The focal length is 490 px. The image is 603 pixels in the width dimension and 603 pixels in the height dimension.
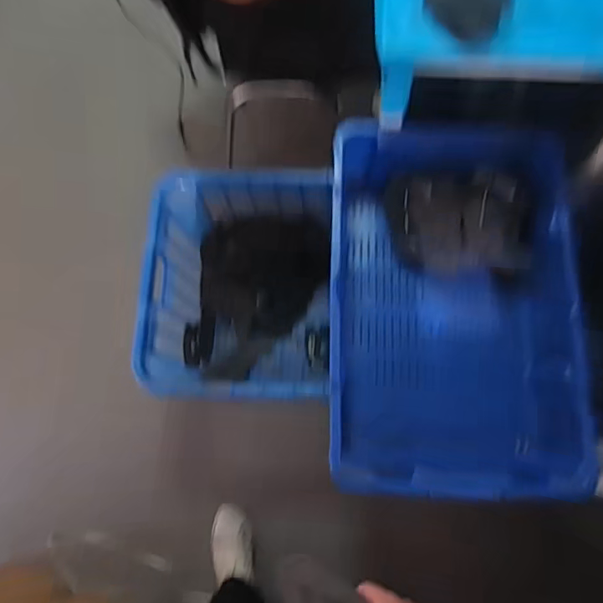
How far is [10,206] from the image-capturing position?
1622 millimetres

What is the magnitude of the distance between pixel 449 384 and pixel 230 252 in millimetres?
655

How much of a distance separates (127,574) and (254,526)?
0.379 m

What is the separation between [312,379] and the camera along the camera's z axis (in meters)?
1.391

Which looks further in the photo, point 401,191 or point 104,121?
point 104,121

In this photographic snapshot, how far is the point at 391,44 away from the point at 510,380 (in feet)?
2.251

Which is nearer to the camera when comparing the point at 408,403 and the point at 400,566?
the point at 408,403

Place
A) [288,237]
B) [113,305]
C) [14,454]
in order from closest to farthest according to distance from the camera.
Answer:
[288,237], [14,454], [113,305]

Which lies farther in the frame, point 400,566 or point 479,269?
point 400,566

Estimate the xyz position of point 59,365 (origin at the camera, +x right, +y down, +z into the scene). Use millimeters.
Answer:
(-893, 234, 1830)

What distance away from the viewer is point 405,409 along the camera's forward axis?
1011 millimetres

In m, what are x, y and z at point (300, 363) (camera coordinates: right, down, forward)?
(-0.001, 0.177, 1.398)

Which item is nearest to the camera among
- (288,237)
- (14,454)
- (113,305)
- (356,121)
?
(356,121)

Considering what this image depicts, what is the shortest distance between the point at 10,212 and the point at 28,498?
100.6 centimetres

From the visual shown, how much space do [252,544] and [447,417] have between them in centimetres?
63.8

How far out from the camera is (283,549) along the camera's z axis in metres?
1.234

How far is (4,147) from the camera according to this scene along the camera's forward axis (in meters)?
1.579

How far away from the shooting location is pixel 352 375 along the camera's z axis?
3.309 ft

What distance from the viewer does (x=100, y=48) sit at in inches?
68.95

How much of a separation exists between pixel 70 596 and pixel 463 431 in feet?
3.537

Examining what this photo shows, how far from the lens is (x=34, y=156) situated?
65.19 inches

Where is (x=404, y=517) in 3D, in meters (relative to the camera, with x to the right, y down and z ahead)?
(0.278, 0.579, 1.317)

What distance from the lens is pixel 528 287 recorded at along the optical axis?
982mm
